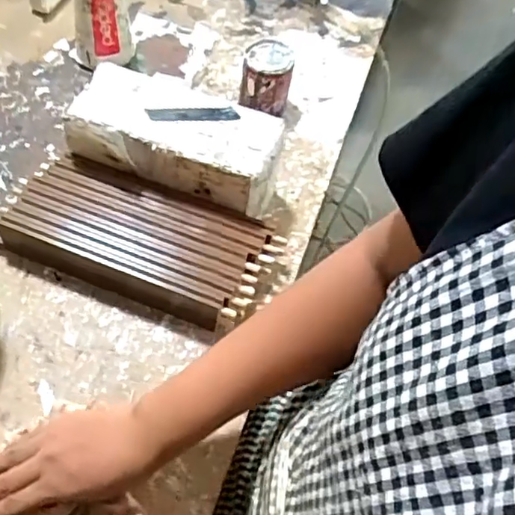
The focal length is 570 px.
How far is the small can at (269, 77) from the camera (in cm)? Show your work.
Edges: (273, 38), (258, 111)
Real span ~ 9.9 cm
Span in the image = sqrt((273 - 258)**2 + (111 - 38)**2) = 75 px
Distance from the camera = focal length * real span / span in the image = 570 * 9.9 / 75 = 75.2 cm
